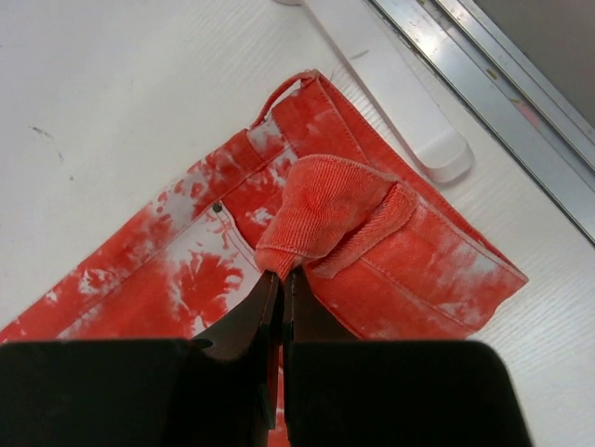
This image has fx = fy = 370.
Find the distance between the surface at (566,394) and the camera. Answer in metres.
0.243 metres
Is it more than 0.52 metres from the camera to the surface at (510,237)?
Nope
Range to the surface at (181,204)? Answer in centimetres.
28.1 centimetres
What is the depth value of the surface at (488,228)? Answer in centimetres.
24.5 centimetres
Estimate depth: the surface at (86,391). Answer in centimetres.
3.1 centimetres
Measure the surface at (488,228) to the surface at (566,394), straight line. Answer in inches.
4.8 inches
